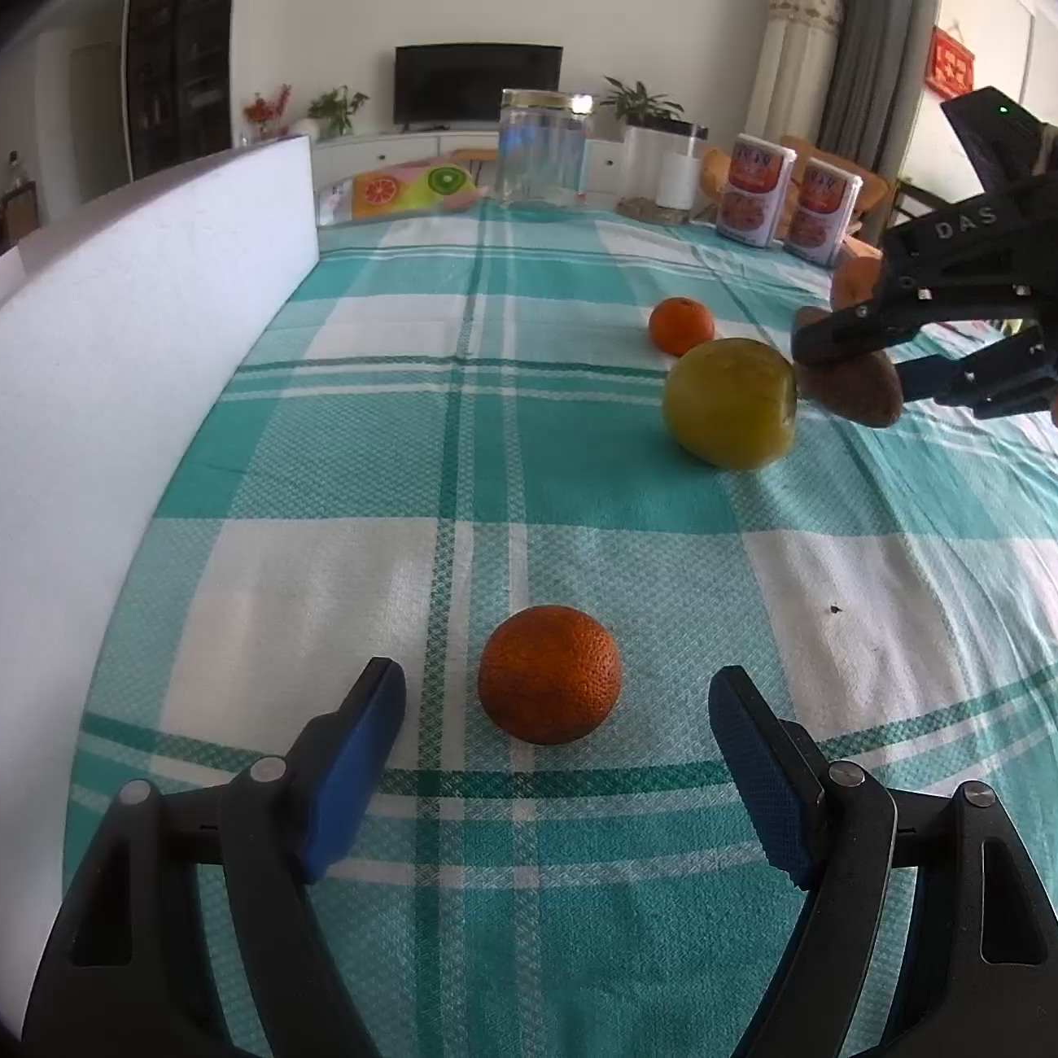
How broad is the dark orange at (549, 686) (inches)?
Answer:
1.2
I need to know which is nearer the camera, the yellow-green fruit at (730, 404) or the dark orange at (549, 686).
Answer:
dark orange
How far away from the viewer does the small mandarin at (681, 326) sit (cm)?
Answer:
22.7
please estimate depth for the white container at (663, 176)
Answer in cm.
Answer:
39.1
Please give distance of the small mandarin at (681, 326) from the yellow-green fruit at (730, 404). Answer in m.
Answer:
0.094
